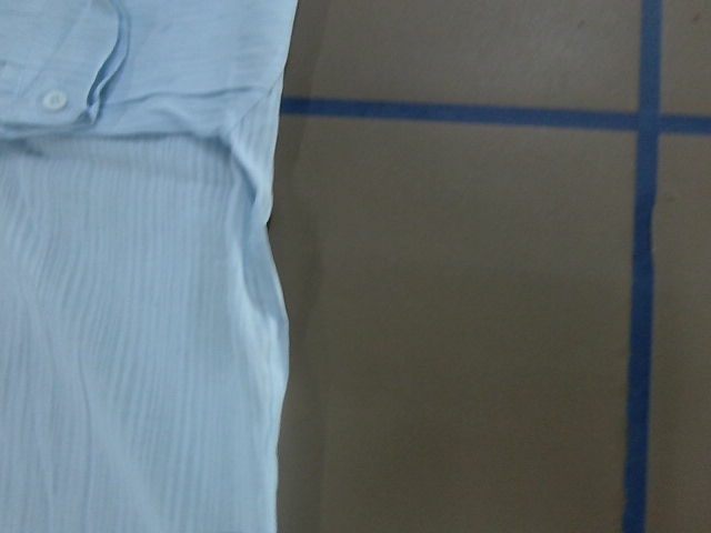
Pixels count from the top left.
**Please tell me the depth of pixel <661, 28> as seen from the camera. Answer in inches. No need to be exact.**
Its depth is about 10 inches.

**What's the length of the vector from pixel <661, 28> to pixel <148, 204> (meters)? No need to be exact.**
About 0.28 meters apart.

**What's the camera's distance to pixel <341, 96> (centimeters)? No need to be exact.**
Depth: 27 centimeters.

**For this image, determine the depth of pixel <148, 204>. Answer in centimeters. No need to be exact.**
Depth: 27 centimeters.

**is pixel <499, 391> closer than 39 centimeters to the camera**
Yes

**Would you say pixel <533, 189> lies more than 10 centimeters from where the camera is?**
Yes

